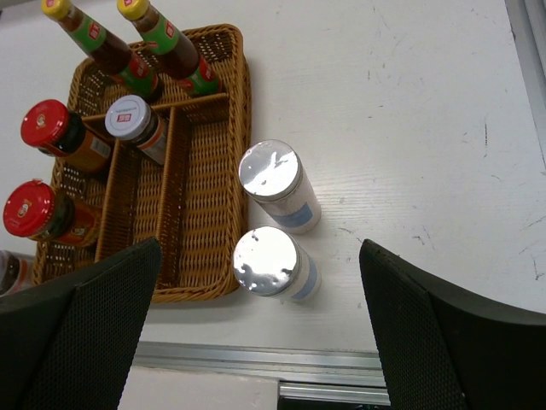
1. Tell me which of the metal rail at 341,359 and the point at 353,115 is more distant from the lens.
The point at 353,115
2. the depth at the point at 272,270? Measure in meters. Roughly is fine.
0.27 m
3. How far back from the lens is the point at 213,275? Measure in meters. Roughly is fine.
0.43 m
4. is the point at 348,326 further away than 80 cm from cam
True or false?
False
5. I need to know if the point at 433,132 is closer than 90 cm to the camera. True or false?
True
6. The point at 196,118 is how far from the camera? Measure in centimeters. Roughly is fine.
50 cm
